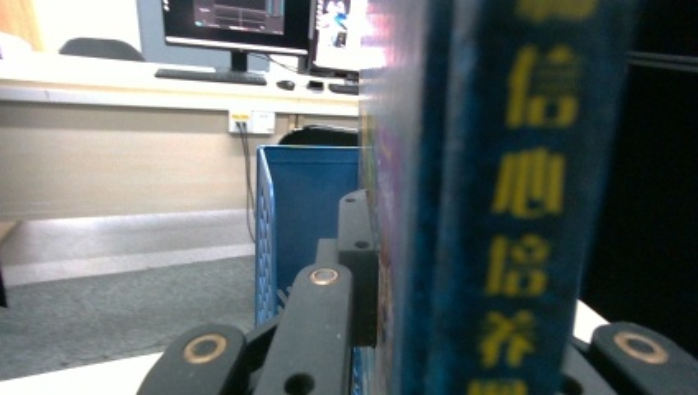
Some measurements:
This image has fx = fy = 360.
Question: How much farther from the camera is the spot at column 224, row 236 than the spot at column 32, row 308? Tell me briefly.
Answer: Estimated 0.56 meters.

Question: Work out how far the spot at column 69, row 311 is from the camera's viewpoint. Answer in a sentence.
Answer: I'd say 1.27 meters.

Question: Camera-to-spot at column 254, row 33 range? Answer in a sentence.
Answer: Its depth is about 1.69 meters.

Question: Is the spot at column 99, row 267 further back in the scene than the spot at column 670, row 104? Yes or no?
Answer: yes

